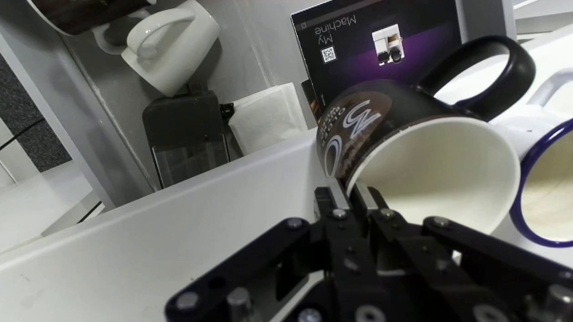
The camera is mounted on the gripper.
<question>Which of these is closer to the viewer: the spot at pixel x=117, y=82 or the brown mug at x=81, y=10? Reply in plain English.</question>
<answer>Between the brown mug at x=81, y=10 and the spot at pixel x=117, y=82, the nearer to the camera turns out to be the brown mug at x=81, y=10.</answer>
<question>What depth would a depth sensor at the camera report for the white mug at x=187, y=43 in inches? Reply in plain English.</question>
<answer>The picture puts the white mug at x=187, y=43 at a depth of 13.7 in.</answer>
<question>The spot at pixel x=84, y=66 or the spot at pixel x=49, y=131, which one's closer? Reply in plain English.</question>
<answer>The nearer to the camera, of the spot at pixel x=49, y=131 and the spot at pixel x=84, y=66, is the spot at pixel x=84, y=66.</answer>
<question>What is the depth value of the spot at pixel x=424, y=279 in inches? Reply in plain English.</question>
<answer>The picture puts the spot at pixel x=424, y=279 at a depth of 3.3 in.</answer>
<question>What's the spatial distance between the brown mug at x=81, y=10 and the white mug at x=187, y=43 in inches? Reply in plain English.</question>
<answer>The distance of the brown mug at x=81, y=10 from the white mug at x=187, y=43 is about 4.1 in.</answer>
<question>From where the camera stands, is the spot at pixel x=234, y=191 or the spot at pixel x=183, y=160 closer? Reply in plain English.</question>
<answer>Comparing how far the spot at pixel x=234, y=191 and the spot at pixel x=183, y=160 are from the camera, the nearer is the spot at pixel x=234, y=191.</answer>
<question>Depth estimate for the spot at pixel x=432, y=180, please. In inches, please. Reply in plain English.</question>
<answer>The spot at pixel x=432, y=180 lies at roughly 8.3 in from the camera.</answer>
